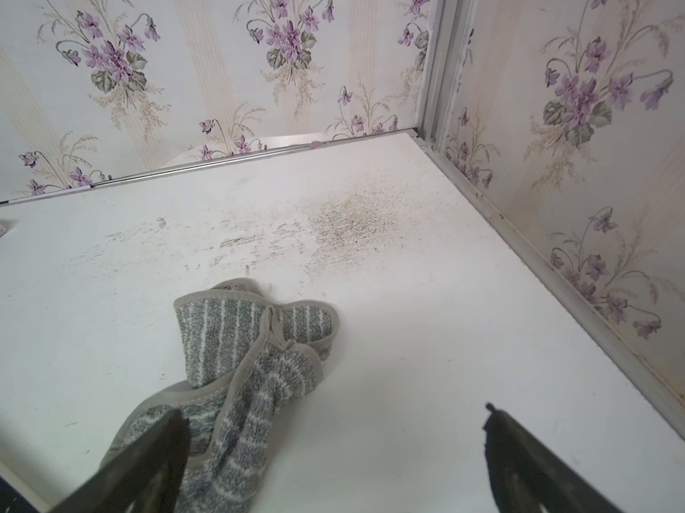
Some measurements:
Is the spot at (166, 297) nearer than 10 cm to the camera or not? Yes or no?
no
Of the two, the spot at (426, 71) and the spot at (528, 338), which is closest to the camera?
spot at (528, 338)
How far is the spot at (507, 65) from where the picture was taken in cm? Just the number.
37.7
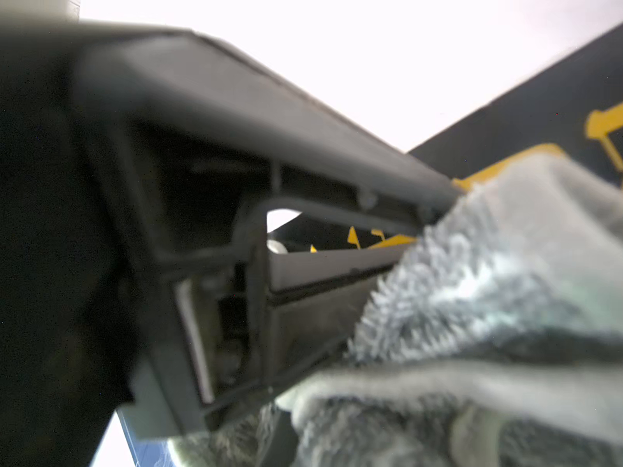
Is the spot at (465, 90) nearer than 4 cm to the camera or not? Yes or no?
no
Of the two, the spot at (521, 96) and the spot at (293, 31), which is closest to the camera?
spot at (521, 96)
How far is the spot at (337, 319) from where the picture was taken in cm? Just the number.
7.7
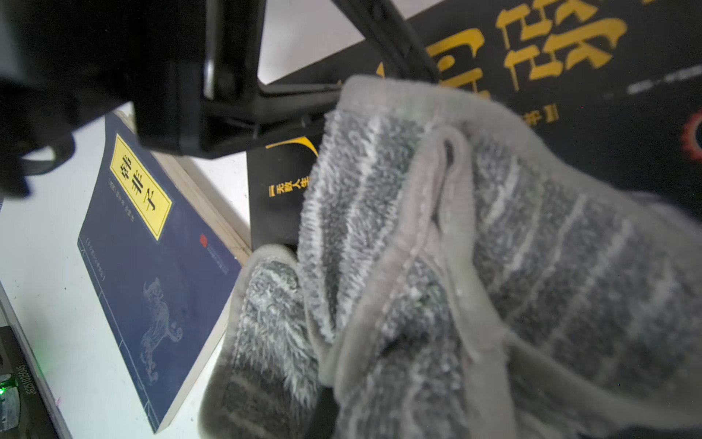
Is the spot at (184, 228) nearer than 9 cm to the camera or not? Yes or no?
no
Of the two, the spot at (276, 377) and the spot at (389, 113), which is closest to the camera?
spot at (389, 113)
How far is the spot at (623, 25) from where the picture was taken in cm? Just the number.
8.2
